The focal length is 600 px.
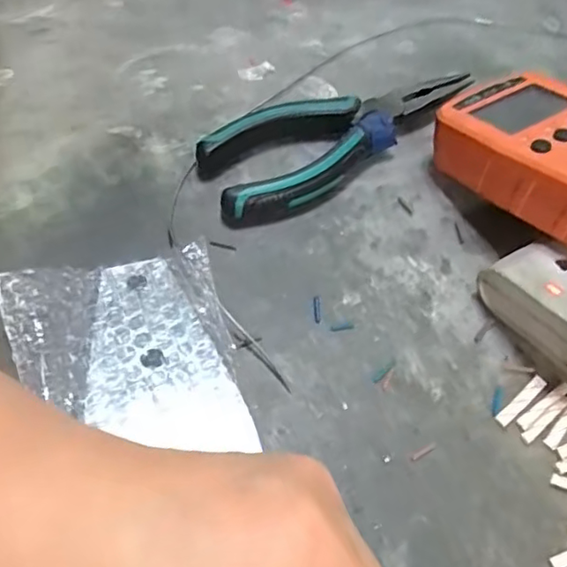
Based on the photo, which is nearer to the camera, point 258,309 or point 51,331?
point 51,331

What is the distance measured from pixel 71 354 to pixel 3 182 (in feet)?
0.38

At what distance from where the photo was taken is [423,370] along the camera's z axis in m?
0.26

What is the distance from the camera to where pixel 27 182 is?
29.9cm

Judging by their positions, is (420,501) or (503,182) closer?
(420,501)

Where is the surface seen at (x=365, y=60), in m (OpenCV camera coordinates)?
(0.049, -0.133, 0.359)

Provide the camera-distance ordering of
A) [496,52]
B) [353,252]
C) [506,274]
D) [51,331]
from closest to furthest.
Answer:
[51,331]
[506,274]
[353,252]
[496,52]

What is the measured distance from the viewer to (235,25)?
14.41 inches

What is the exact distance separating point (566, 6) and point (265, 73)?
20.6cm

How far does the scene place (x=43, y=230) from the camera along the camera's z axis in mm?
286

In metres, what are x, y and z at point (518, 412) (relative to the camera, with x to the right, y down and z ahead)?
(0.100, 0.055, 0.257)

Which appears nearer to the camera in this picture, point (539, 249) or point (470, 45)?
point (539, 249)

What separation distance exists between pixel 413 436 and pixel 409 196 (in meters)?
0.12

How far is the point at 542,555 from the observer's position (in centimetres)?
23.0

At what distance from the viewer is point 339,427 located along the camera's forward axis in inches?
9.80

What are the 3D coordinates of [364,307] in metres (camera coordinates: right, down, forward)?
(0.037, 0.011, 0.278)

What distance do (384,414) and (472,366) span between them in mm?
47

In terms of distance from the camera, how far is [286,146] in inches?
12.69

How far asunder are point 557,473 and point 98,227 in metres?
0.23

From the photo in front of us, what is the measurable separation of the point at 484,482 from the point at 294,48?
260 millimetres

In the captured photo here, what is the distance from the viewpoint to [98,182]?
30.1cm

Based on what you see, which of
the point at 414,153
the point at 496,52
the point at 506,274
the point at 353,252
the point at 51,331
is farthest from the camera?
the point at 496,52

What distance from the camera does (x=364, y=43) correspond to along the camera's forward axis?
14.37 inches
